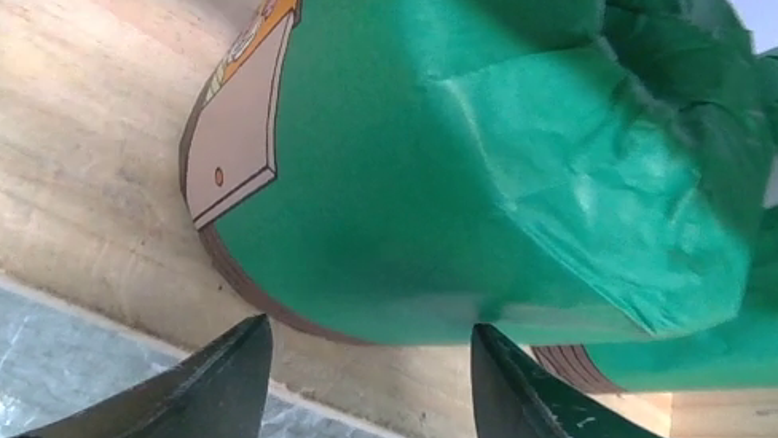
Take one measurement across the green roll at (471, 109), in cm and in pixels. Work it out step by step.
True size ≈ 14.0 cm
Edge pixels: (195, 109), (759, 109)
Size in pixels = 759 − 195 = 564 px
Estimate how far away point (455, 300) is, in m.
0.133
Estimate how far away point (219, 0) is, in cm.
20.0
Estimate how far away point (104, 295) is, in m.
0.162
